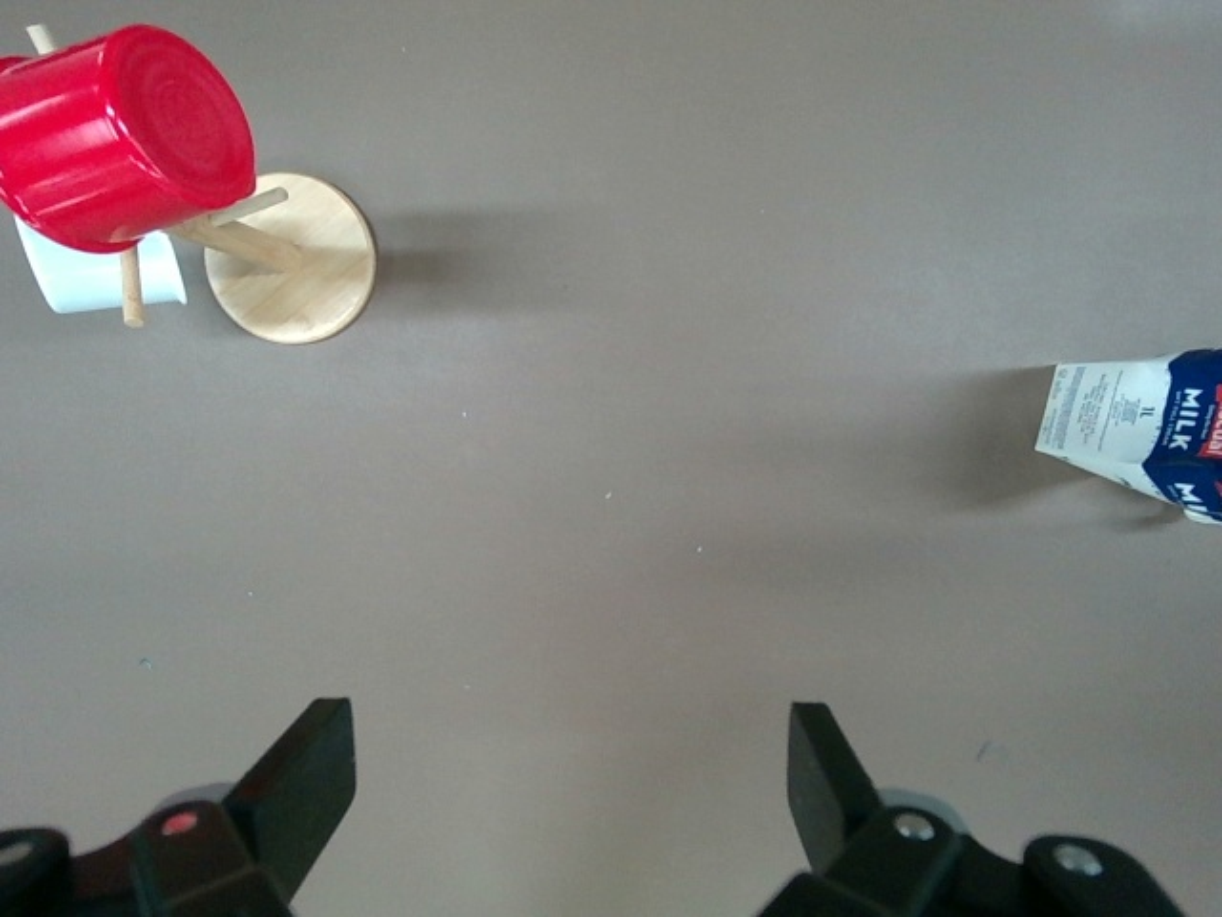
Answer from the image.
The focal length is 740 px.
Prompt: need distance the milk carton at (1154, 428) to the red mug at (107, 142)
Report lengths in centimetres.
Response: 58 cm

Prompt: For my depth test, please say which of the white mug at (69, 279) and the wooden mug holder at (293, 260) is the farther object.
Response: The wooden mug holder

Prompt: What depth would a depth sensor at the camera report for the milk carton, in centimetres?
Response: 48 cm

